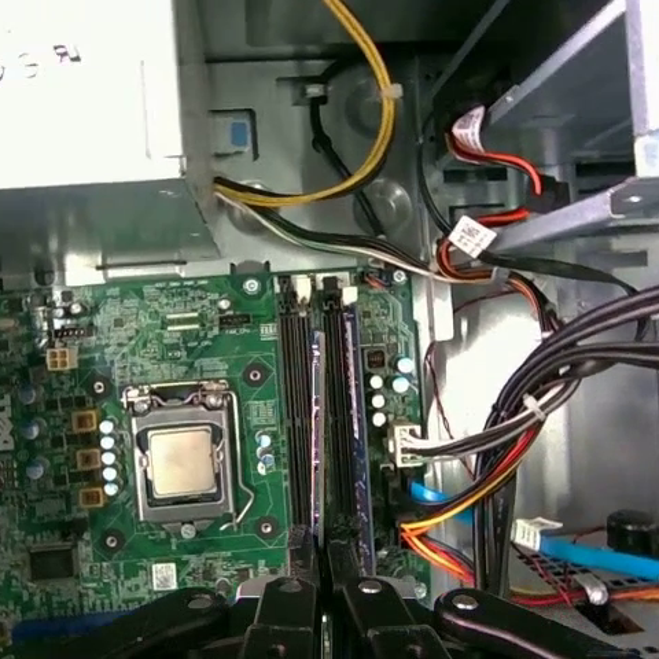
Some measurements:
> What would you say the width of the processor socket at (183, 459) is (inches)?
Approx. 1.8 inches
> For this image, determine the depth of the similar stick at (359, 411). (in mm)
Approx. 247 millimeters
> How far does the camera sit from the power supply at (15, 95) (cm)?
Approx. 12.0 centimeters
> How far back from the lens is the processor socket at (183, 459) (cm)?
Approx. 25.9 centimeters
